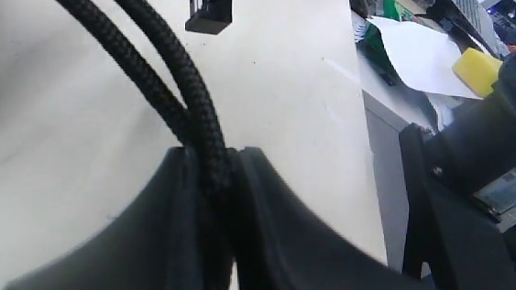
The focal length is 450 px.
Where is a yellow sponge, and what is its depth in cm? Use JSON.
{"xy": [475, 70], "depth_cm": 100.5}
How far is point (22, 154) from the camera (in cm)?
25.8
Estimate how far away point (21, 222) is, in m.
0.232
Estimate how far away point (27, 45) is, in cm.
31.5
